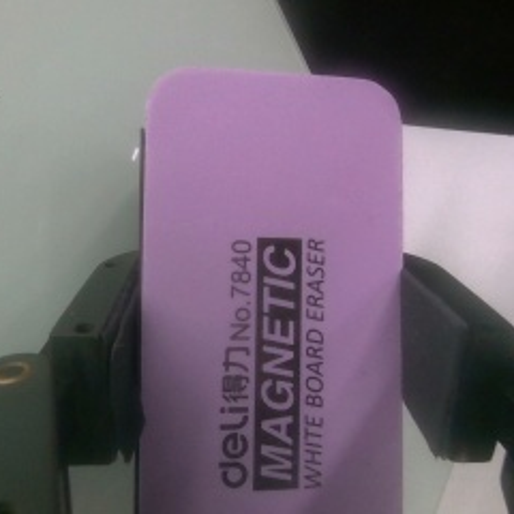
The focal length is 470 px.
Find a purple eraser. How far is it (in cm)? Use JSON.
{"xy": [273, 172], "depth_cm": 7.9}
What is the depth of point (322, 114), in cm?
8.1
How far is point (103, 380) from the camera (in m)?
0.065
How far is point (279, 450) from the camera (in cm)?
7.3
